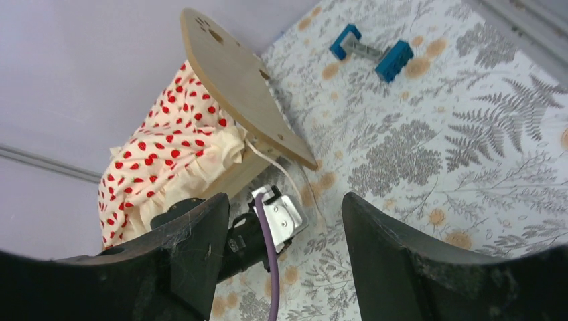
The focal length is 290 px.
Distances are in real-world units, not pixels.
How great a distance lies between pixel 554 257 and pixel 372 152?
45.3 cm

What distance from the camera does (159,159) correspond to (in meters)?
0.549

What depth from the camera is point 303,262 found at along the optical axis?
48.2 centimetres

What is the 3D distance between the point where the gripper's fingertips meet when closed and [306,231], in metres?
0.365

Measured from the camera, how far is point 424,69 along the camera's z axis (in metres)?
0.467

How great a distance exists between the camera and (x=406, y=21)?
521 mm

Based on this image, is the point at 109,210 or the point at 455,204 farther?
the point at 109,210

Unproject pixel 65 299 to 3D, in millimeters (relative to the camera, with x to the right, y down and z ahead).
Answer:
(-35, 21, 45)

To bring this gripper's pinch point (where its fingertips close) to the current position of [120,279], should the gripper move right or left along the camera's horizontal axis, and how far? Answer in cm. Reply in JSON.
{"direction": "left", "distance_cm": 3.0}

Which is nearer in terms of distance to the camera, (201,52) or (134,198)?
(201,52)

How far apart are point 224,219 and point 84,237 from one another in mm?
1024

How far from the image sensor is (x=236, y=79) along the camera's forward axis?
0.494 metres

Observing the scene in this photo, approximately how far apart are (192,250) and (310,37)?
683 mm

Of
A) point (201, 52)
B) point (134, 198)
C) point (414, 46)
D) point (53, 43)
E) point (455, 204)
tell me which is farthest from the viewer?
point (53, 43)

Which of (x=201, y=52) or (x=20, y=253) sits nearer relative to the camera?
(x=201, y=52)

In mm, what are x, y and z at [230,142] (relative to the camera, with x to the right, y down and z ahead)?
(-88, -34, 458)

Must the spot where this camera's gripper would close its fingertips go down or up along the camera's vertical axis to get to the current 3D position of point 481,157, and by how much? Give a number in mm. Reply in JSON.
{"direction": "up", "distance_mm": 26}

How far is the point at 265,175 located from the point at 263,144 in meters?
0.159

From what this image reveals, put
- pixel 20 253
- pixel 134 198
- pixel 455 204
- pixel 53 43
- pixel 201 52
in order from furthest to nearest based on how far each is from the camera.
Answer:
pixel 20 253 → pixel 53 43 → pixel 134 198 → pixel 201 52 → pixel 455 204

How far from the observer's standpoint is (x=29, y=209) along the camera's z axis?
846mm

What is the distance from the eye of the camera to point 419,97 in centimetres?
45.4

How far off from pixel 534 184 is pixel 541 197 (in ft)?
0.054

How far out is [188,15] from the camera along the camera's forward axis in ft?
1.744

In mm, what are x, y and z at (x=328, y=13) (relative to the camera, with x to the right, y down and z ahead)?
(98, -354, 675)

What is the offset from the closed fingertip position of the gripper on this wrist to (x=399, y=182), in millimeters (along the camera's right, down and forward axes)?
(167, 10, 277)

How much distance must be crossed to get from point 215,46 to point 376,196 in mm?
388

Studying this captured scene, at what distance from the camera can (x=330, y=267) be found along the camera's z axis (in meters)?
0.448
